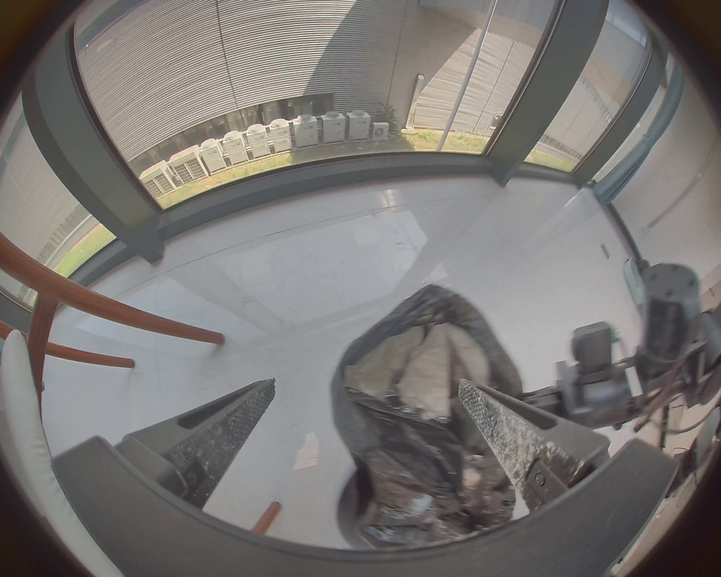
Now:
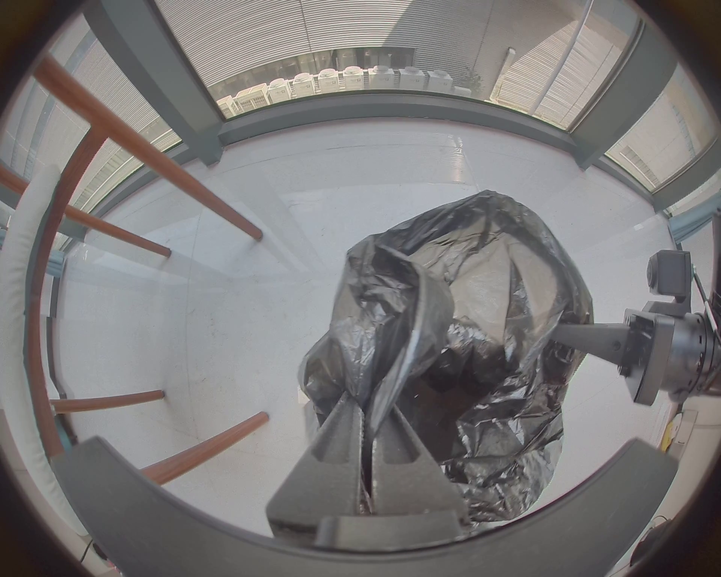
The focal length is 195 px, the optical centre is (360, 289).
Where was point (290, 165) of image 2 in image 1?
[234, 257]
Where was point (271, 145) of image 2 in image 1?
[212, 237]
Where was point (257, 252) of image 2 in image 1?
[222, 356]
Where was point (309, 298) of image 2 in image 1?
[285, 391]
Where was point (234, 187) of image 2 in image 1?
[183, 287]
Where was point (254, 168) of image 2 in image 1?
[199, 264]
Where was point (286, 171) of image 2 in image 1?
[232, 265]
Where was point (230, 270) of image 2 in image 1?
[200, 378]
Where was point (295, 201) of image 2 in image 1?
[248, 297]
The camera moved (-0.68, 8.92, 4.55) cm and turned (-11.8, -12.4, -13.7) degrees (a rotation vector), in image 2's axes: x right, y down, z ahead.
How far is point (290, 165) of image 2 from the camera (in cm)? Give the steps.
Same point in image 1: (234, 257)
Lens distortion: too large to triangulate
Estimated depth ≈ 49.7 cm
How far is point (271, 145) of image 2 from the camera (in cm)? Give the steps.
Same point in image 1: (212, 237)
Lens distortion: too large to triangulate
Estimated depth ≈ 51.7 cm
